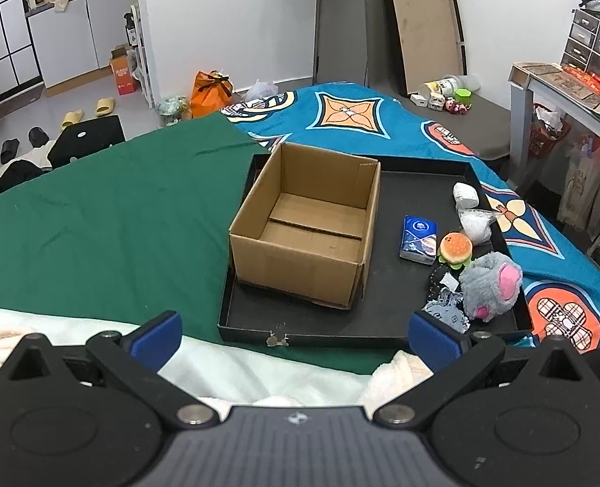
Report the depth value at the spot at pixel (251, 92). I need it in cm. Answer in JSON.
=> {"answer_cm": 140.8}
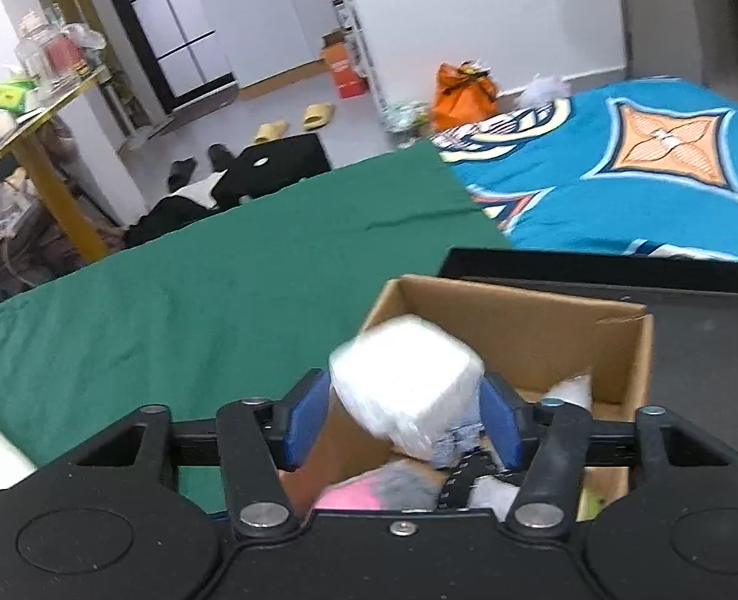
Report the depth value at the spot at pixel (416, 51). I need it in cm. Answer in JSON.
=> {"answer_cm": 126.1}
